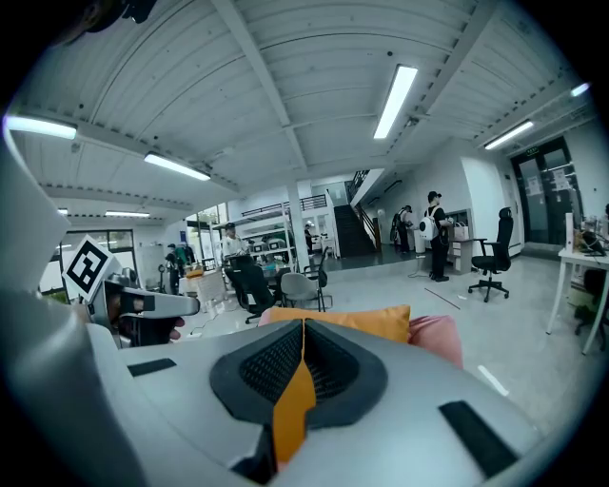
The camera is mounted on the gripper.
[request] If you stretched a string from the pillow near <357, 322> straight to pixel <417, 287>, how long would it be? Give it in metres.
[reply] Just about 2.72 m.
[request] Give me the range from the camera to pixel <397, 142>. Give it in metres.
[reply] Estimated at 2.21 m.
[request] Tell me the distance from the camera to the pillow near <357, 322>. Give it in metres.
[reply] 0.31 m or so.
